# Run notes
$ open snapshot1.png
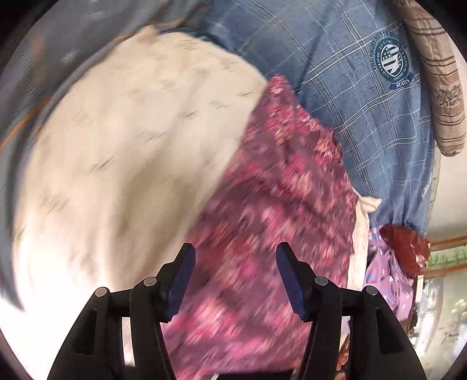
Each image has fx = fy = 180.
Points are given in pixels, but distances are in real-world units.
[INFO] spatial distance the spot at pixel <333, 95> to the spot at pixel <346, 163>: 20.1 cm
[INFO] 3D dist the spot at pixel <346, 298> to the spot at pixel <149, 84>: 22.7 cm
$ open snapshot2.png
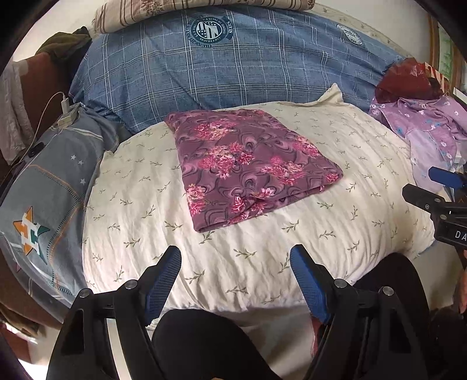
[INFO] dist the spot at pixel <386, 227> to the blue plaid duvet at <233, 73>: 49.3 cm
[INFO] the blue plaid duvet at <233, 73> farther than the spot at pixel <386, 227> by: 27.0 cm
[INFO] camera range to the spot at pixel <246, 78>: 42.2 cm
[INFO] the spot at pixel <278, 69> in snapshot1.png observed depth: 29.1 cm
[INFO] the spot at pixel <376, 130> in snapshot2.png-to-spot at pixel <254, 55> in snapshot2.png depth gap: 11.6 cm
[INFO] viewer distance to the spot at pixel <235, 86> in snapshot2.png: 43.1 cm
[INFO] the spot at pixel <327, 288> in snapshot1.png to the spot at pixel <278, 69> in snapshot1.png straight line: 37.9 cm
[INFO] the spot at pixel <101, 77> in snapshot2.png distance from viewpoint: 35.7 cm
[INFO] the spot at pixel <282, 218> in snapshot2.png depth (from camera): 16.5 cm
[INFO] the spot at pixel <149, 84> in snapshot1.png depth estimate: 14.2 cm
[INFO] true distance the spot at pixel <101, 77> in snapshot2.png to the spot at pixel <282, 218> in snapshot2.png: 64.5 cm
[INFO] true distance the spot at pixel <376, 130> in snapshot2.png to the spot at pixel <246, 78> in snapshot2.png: 36.1 cm
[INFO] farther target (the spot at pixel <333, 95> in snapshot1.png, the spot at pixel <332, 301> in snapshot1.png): the spot at pixel <333, 95> in snapshot1.png
